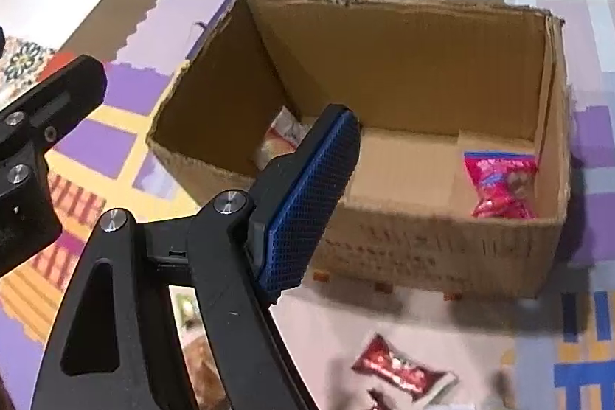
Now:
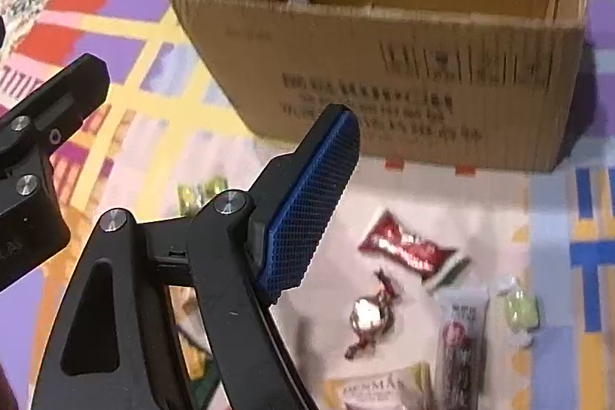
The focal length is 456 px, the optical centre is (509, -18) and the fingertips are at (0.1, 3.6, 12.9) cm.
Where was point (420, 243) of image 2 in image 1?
[410, 368]
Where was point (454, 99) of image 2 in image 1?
[436, 260]
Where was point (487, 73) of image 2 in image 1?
[467, 249]
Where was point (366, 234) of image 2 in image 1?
[359, 356]
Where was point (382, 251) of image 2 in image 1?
[374, 372]
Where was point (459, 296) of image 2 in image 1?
out of view
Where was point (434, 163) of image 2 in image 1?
[423, 289]
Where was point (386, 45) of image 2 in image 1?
[366, 226]
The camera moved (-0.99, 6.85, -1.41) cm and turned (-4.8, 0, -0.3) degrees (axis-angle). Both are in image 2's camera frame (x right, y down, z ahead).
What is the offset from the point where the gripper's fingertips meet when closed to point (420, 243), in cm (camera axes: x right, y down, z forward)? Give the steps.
Same point in image 1: (410, 368)
Lens distortion: too large to triangulate
Estimated depth ≈ 23.7 cm
Right of the camera ≈ -5.3 cm
Down from the camera ≈ 15.6 cm
From the fingertips = (right, down, depth) − fingertips = (-5.3, 15.6, 23.7) − (0.1, 3.6, 12.9) = (-5.4, 12.0, 10.8) cm
Between the fingers? no
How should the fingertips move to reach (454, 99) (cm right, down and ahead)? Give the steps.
Same point in image 1: (436, 260)
Lens distortion: too large to triangulate
Estimated depth ≈ 23.4 cm
Right of the camera ≈ -2.9 cm
Down from the camera ≈ 6.2 cm
From the fingertips = (right, down, depth) − fingertips = (-2.9, 6.2, 23.4) − (0.1, 3.6, 12.9) = (-3.0, 2.6, 10.5) cm
Between the fingers? no
